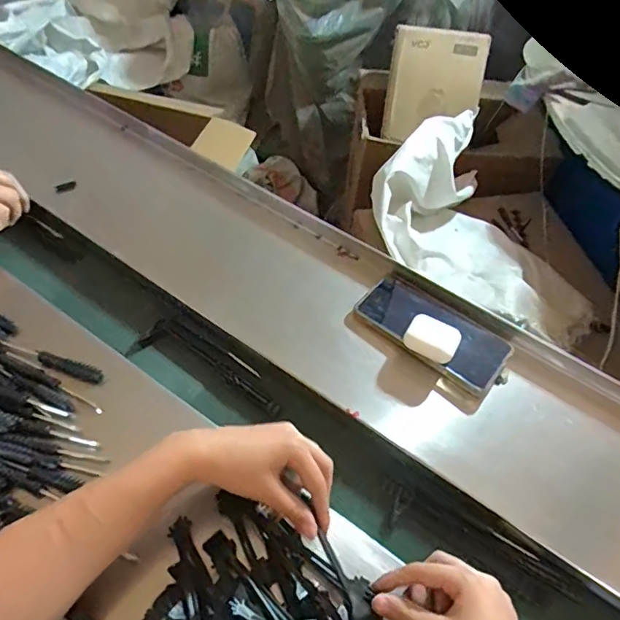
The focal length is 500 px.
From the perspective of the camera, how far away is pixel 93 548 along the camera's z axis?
0.340m

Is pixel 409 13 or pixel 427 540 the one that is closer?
pixel 427 540

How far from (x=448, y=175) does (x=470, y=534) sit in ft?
2.615

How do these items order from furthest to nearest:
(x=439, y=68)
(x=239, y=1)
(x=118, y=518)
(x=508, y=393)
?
(x=239, y=1) > (x=439, y=68) > (x=508, y=393) > (x=118, y=518)

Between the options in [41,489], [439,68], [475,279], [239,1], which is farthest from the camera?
[239,1]

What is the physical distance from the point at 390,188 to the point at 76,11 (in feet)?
3.880

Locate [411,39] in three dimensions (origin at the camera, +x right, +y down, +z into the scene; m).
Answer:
(0.242, -0.650, 1.210)

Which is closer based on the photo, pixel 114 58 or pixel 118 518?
pixel 118 518

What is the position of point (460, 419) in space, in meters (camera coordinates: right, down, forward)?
(0.147, 0.107, 0.493)

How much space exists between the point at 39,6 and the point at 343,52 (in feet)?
2.947

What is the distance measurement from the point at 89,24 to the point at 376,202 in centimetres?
113.8

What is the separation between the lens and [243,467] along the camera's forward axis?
1.230ft

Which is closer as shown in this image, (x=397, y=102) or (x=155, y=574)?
(x=155, y=574)

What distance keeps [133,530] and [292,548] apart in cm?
12.8

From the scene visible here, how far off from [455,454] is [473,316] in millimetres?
153

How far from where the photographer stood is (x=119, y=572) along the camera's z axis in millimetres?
435

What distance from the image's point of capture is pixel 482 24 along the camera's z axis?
1551 mm

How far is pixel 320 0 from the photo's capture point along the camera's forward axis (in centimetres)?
124.6

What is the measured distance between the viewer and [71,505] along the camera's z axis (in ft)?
1.134

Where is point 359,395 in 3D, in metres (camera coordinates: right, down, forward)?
(0.050, 0.086, 0.505)

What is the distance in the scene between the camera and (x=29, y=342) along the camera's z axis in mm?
526

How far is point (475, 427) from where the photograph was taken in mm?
489

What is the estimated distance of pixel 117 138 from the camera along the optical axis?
723 millimetres
